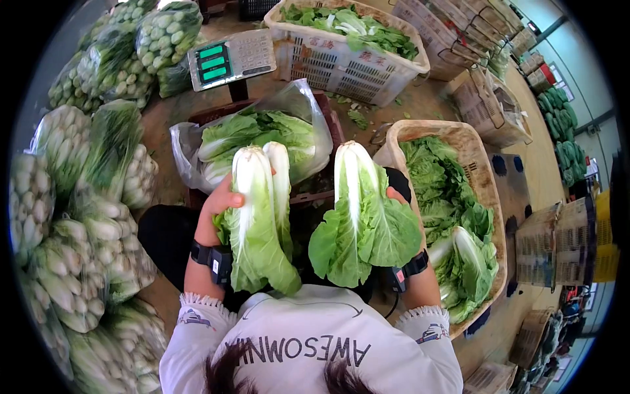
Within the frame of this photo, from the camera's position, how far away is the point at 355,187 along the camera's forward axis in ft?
0.991

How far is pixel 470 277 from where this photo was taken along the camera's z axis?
1.352ft

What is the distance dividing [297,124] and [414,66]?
1.652 ft

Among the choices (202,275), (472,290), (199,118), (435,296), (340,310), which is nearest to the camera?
(340,310)

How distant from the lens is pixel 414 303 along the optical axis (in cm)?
34.3

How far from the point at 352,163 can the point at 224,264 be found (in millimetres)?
258

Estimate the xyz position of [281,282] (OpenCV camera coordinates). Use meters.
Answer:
(-0.058, 0.132, 0.295)

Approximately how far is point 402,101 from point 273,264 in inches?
42.64

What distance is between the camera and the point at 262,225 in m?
0.261

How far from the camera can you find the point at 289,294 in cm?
32.5

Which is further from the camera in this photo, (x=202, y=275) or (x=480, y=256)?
(x=480, y=256)

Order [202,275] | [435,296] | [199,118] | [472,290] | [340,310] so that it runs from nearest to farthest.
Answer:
[340,310], [202,275], [435,296], [472,290], [199,118]

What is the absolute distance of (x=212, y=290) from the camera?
29.7 cm

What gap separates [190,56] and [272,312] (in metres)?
0.623

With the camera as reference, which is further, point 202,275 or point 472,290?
point 472,290

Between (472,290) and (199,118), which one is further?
(199,118)

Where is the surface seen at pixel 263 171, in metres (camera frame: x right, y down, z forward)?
(-0.072, -0.034, 0.258)

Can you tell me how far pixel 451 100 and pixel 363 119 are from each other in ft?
2.793

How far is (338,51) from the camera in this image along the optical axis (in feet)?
1.987

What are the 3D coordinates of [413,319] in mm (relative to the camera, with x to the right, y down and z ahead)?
(171, 218, 284)

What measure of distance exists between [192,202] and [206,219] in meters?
0.231

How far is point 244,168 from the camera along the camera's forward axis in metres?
0.246

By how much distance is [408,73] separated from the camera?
623mm
